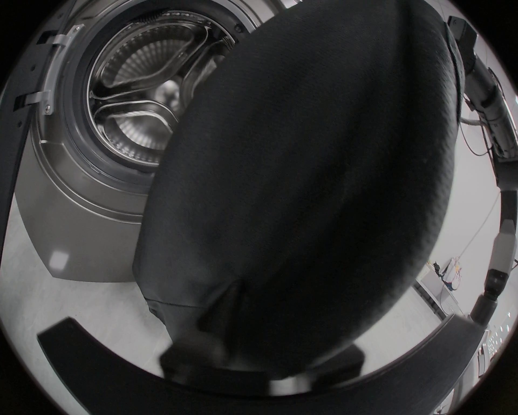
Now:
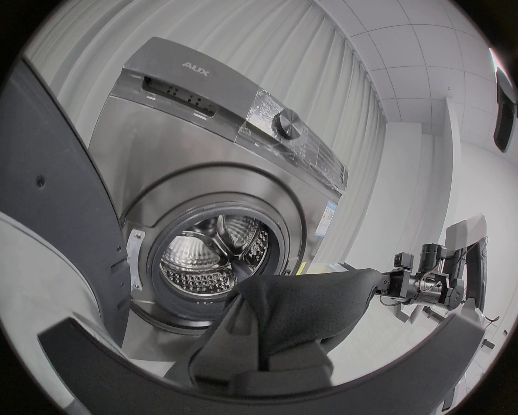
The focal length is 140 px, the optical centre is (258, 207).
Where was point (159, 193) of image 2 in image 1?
out of view
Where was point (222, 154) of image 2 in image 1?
out of view
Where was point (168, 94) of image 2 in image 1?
out of view
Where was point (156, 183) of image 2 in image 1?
out of view
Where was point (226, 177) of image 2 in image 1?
out of view
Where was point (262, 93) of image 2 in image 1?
out of view
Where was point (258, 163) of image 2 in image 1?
out of view
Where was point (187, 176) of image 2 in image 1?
out of view
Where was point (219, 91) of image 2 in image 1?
out of view
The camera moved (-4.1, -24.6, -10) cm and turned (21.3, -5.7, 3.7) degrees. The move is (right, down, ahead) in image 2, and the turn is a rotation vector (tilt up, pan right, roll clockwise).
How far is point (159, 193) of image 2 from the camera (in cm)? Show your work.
In image 1: out of view, so can't triangulate
Depth by eye ≈ 19.3 cm
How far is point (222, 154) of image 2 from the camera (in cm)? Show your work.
In image 1: out of view, so can't triangulate
Depth by eye ≈ 21.7 cm
